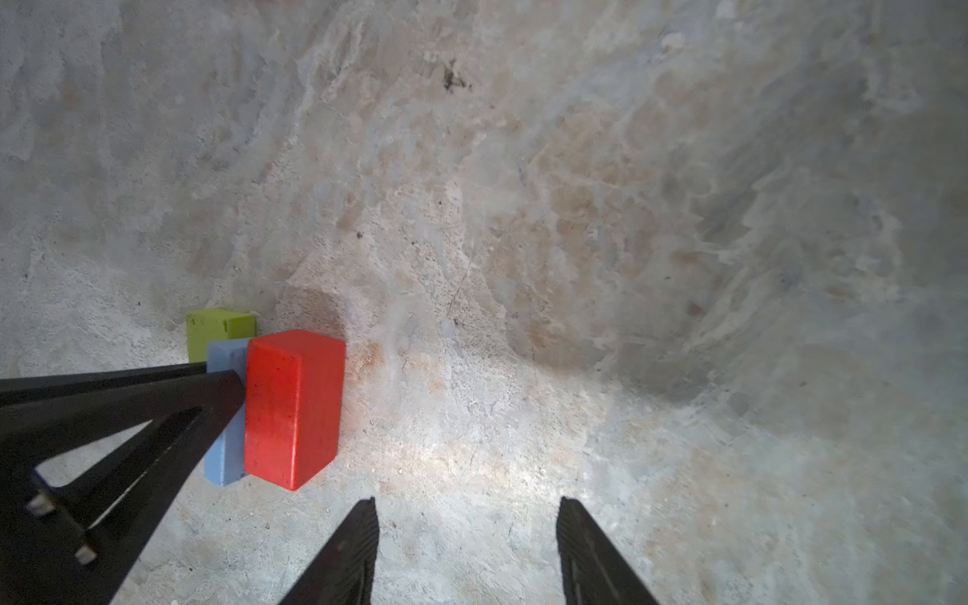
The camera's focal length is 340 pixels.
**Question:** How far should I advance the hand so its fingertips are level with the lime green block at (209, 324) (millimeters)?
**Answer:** Roughly 91 mm.

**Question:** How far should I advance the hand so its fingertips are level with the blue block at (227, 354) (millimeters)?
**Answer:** Roughly 65 mm.

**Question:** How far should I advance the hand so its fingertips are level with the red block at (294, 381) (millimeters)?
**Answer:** Roughly 55 mm.

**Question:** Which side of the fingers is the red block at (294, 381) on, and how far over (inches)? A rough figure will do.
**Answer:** It's 3 in to the left.

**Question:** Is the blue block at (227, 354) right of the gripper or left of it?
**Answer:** Pretty sure it's left.

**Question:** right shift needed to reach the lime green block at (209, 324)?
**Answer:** no

